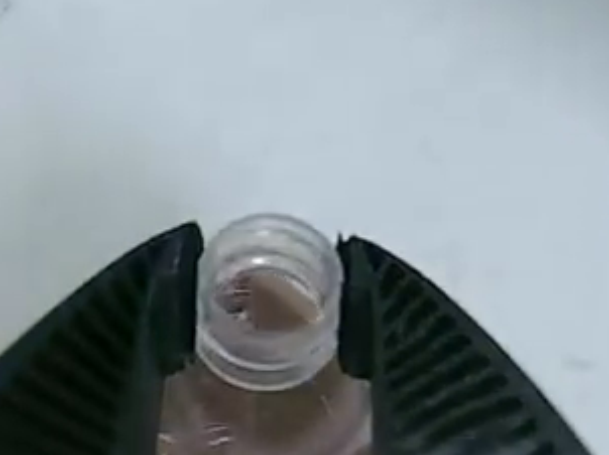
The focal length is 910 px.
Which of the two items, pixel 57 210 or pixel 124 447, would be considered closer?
pixel 124 447

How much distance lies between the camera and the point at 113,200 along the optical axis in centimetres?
25.2

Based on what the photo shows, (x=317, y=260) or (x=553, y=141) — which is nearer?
(x=317, y=260)

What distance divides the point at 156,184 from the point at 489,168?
0.322 ft

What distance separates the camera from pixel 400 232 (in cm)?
25.6

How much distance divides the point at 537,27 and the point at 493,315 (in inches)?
4.35

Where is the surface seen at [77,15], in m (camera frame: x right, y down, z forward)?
(-0.072, -0.068, 0.286)

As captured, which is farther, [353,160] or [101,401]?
[353,160]

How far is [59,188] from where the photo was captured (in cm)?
25.3

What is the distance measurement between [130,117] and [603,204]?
142 millimetres

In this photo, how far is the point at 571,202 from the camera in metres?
0.267

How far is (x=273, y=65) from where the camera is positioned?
0.929 ft

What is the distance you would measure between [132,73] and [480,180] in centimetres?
11.0

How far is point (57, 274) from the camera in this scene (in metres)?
0.239

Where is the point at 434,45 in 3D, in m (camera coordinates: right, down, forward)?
(0.043, -0.060, 0.293)

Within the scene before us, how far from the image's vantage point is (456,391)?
107 millimetres

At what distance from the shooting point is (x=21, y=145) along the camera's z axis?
25.8cm

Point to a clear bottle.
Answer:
[269, 307]
